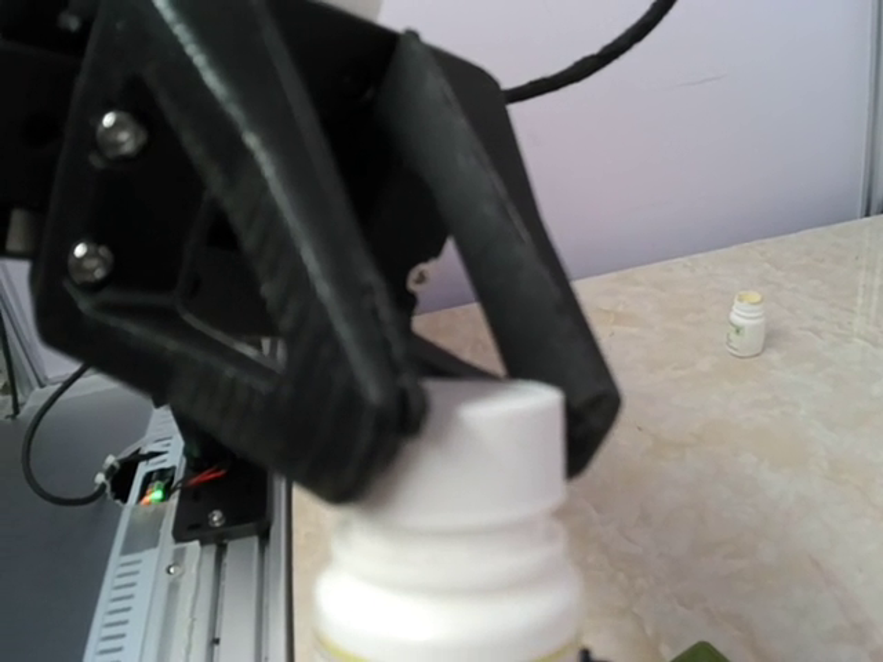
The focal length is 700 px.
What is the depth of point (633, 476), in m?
0.452
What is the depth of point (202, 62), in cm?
7.8
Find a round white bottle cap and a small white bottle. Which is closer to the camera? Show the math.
Round white bottle cap: pixel (483, 468), depth ≈ 7.1 cm
Small white bottle: pixel (747, 337), depth ≈ 54.1 cm
Comparison: 7.1 < 54.1
Closer: round white bottle cap
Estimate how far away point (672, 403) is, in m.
0.515
